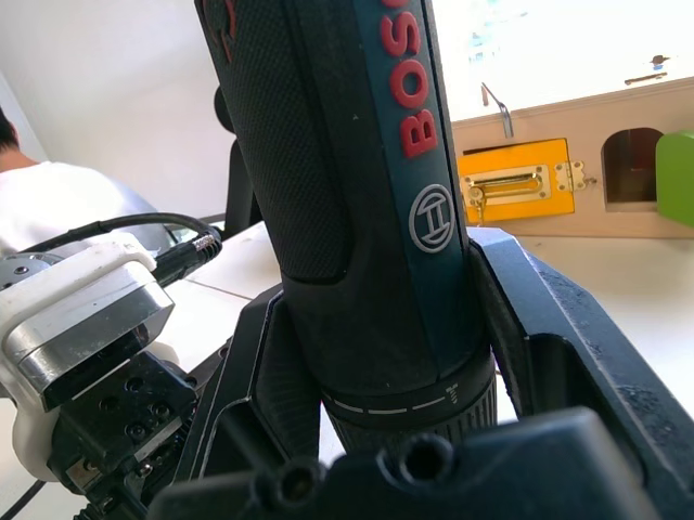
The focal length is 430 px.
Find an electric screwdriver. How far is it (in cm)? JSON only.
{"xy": [331, 83], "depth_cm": 5.6}
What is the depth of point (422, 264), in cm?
6.7
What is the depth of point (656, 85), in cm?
29.3
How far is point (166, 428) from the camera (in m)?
0.135
